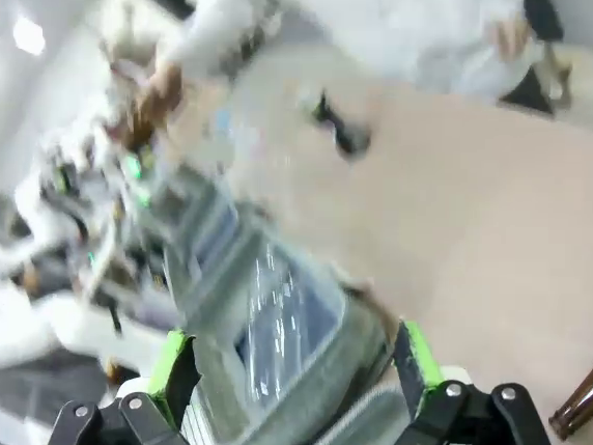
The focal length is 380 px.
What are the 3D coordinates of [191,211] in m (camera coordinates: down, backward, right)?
(-0.028, -0.879, -0.251)

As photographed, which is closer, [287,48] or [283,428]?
[283,428]

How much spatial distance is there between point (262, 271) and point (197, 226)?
349mm

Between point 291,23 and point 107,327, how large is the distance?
171.18 inches

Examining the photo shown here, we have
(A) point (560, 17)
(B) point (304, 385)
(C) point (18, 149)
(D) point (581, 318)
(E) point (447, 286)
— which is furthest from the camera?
(C) point (18, 149)

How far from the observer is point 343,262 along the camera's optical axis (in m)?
0.524

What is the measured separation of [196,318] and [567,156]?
0.568m

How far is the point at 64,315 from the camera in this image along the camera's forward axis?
77.3 cm

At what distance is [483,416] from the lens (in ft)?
0.286

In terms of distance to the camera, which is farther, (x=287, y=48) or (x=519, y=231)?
(x=287, y=48)

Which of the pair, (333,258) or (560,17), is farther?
(560,17)

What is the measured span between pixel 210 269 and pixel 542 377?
54.5 centimetres

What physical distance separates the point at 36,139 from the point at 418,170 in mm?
5315

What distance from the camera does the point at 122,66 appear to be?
4.017m

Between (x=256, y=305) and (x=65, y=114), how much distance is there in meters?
5.016

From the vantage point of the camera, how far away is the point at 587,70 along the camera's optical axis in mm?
1210

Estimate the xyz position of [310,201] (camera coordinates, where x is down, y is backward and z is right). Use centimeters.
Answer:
(-3.6, -65.6, 2.4)

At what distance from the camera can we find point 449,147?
470 mm

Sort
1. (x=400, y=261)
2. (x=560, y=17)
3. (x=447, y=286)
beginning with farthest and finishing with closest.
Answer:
1. (x=560, y=17)
2. (x=400, y=261)
3. (x=447, y=286)

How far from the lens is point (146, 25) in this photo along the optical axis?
168.38 inches

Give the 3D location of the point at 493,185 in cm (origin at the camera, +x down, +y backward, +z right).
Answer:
(-4.4, -39.4, 22.8)

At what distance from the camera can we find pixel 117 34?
4.301 metres

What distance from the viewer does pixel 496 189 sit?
39.1 centimetres
